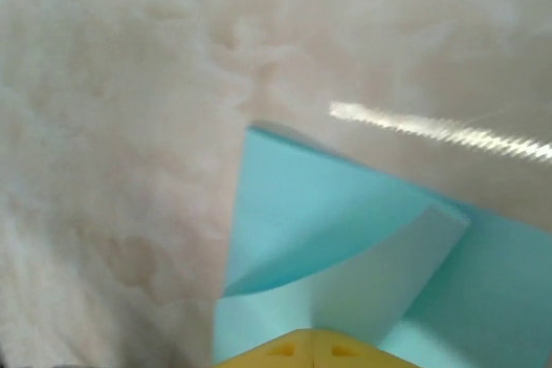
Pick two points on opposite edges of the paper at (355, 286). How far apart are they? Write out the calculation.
True span ≈ 9.4 cm
Endpoints: (232, 242), (547, 356)
Span in pixels = √((547 - 232)² + (356 - 242)²) = 335 px
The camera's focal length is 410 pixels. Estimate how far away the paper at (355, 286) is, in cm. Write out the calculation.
Distance from the camera = focal length × true span / span in pixels = 410 × 9.4 / 335 = 11.5 cm
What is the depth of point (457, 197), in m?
0.092
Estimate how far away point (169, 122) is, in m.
0.150
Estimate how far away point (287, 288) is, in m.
0.119
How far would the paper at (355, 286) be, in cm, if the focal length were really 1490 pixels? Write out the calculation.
Distance from the camera = focal length × true span / span in pixels = 1490 × 9.4 / 335 = 41.8 cm
